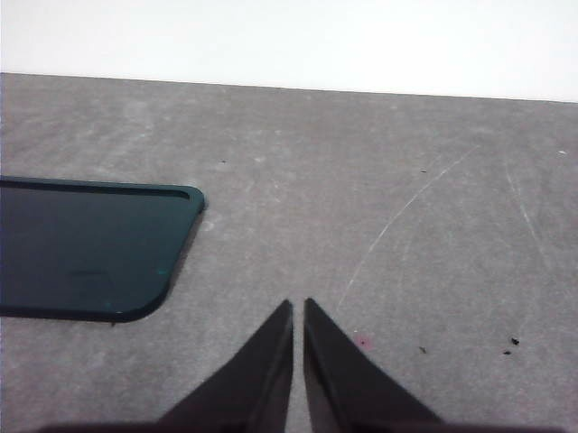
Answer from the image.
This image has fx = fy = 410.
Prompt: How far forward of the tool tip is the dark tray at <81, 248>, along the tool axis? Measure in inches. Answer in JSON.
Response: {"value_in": 7.1}

